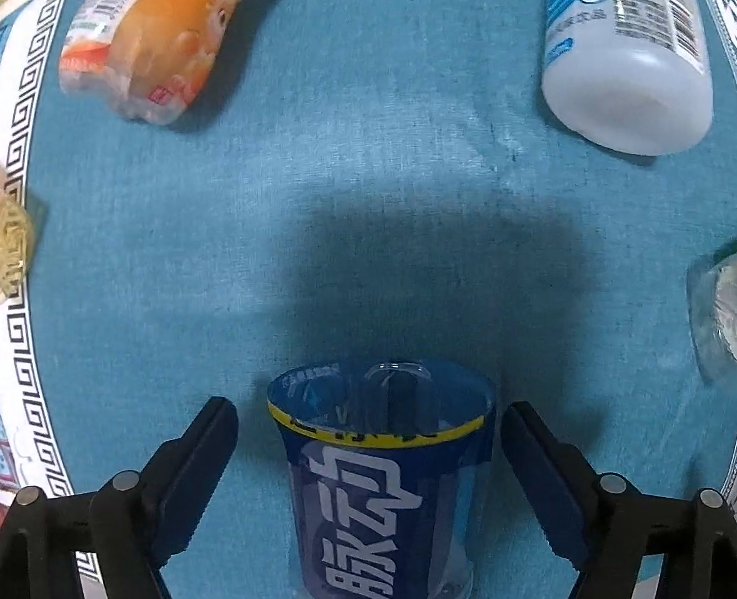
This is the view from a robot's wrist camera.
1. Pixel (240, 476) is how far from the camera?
~14.5 centimetres.
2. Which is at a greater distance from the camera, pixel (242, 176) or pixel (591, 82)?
Pixel (242, 176).
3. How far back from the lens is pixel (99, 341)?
~14.2 centimetres.
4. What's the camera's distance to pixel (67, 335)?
~14.3 centimetres.
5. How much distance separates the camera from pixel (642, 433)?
~13.5 centimetres.
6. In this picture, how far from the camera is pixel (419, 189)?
~12.9 centimetres.
